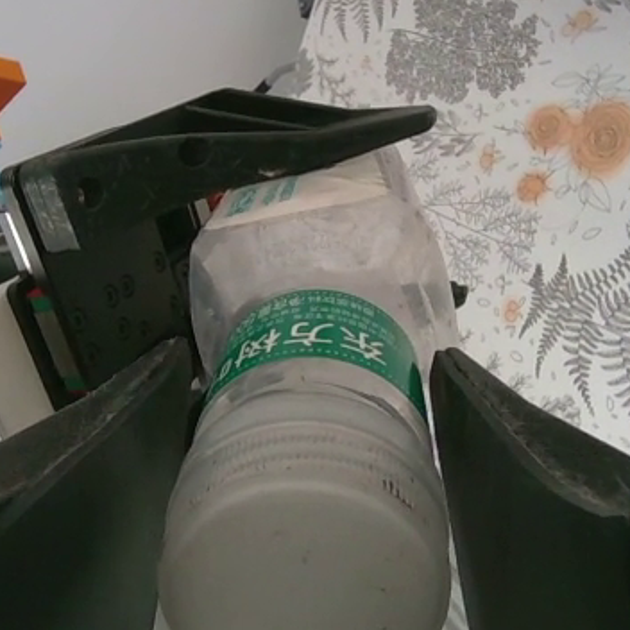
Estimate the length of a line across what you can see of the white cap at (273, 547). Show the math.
Actual size ≈ 3.6 cm
Endpoints: (165, 547), (446, 547)
Size in pixels = 446 − 165 = 281 px
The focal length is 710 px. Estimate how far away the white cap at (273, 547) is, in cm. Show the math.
Depth = focal length × actual size ÷ size in pixels = 710 × 3.6 ÷ 281 = 9.1 cm
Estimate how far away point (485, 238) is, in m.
0.483
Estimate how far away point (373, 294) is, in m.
0.141
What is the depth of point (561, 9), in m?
0.448
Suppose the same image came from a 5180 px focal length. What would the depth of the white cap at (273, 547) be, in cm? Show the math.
Depth = focal length × actual size ÷ size in pixels = 5180 × 3.6 ÷ 281 = 66.4 cm
